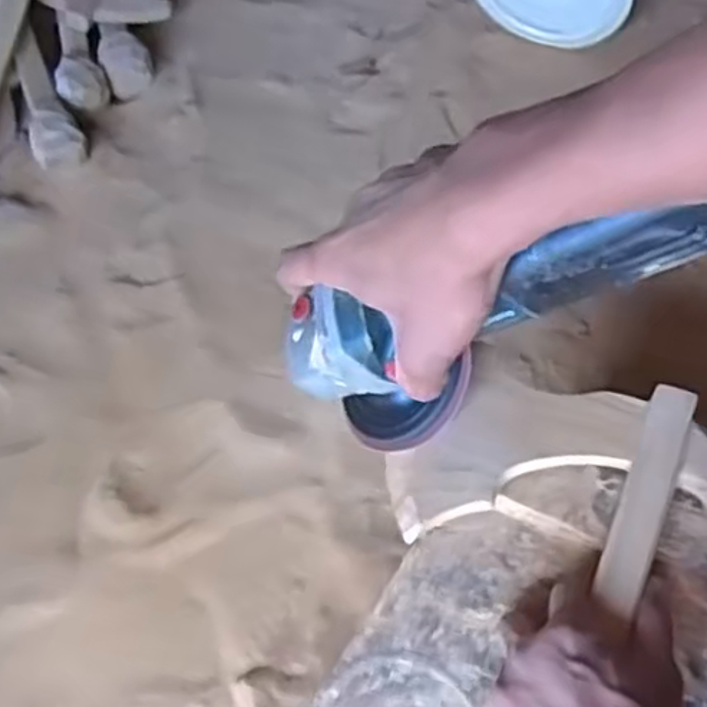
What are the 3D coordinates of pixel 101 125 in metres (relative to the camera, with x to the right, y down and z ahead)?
(-0.249, -0.227, 0.957)

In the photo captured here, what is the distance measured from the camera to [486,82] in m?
0.98

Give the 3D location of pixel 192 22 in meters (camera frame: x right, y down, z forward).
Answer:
(-0.168, -0.352, 1.016)

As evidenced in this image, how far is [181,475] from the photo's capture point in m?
0.74

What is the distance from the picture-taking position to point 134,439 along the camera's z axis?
29.97 inches

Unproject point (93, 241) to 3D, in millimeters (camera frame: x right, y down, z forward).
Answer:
(-235, -101, 871)

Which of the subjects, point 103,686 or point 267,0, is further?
point 267,0

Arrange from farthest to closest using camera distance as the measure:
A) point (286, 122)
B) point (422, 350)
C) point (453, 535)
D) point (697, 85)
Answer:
point (286, 122) → point (453, 535) → point (422, 350) → point (697, 85)

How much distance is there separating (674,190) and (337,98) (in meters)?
0.68

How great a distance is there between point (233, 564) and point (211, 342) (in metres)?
0.21

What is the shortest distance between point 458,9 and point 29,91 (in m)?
0.45

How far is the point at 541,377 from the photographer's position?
0.76m

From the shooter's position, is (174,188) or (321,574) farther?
(174,188)

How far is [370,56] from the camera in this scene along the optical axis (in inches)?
38.15

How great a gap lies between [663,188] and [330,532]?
0.46 m

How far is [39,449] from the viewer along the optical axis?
76.0 cm

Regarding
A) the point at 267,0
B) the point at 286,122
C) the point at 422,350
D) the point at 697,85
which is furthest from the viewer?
the point at 267,0

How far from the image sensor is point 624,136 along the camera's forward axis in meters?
0.31

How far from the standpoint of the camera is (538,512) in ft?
1.71

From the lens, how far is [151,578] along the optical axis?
70.7 centimetres

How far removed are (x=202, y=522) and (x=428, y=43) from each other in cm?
56.5

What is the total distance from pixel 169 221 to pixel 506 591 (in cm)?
52.3
